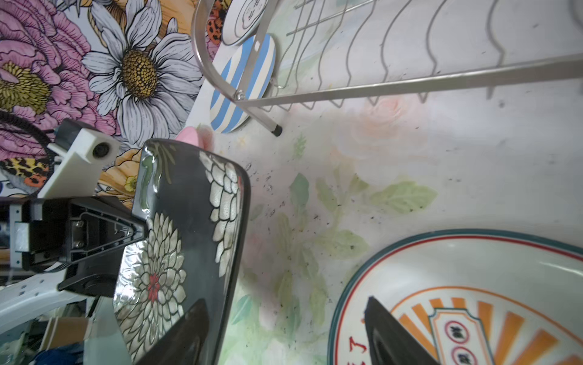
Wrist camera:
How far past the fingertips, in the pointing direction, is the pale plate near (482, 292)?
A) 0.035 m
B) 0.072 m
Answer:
A)
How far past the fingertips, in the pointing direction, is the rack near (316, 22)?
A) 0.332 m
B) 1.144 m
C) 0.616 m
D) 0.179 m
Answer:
A)
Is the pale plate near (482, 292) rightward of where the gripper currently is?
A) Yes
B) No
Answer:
A)
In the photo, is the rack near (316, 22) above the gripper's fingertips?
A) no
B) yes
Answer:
B)
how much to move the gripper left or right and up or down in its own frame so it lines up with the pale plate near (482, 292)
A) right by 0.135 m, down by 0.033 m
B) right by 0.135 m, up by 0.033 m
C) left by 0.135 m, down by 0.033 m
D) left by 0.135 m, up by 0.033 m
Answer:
A)
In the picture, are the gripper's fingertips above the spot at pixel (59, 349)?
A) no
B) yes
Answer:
B)
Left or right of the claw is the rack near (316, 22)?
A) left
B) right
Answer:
B)
